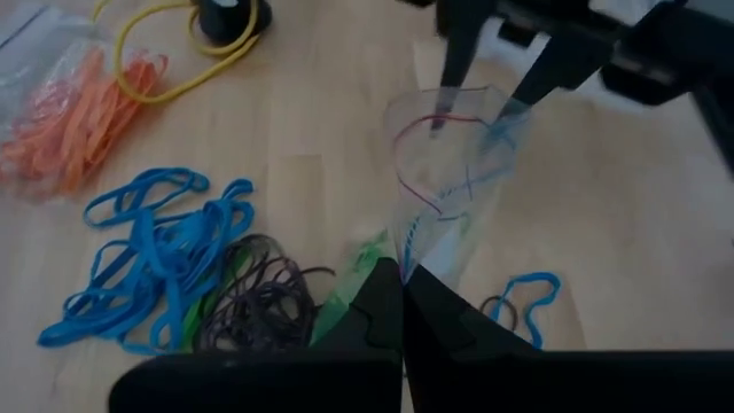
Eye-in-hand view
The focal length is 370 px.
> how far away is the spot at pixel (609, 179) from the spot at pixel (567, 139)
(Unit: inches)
About 1.8 inches
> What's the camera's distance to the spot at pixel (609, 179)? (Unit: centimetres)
About 29.8 centimetres
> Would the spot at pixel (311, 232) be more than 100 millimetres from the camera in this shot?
Yep
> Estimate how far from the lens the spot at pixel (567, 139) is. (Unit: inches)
About 12.3 inches
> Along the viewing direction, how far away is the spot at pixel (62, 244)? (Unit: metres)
About 0.263 metres
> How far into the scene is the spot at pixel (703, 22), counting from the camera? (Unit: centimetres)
About 16.8 centimetres
